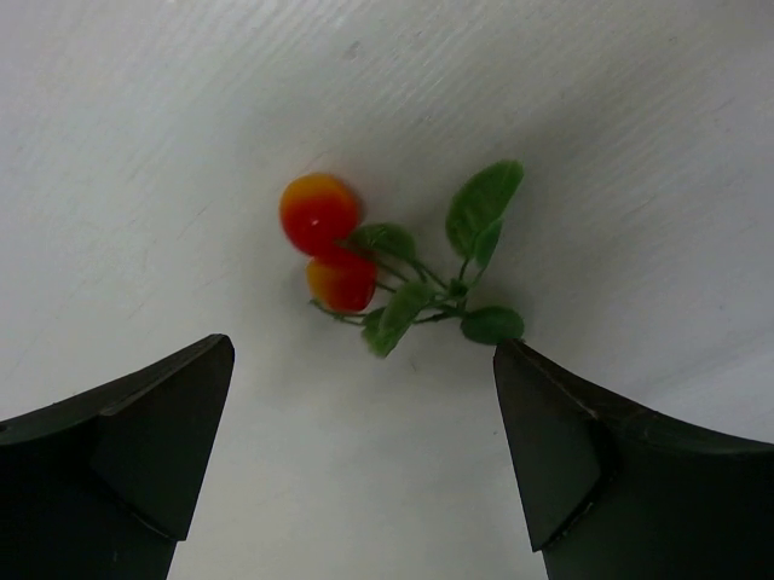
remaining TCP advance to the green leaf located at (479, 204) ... 3.4 cm.
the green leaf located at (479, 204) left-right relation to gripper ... Right.
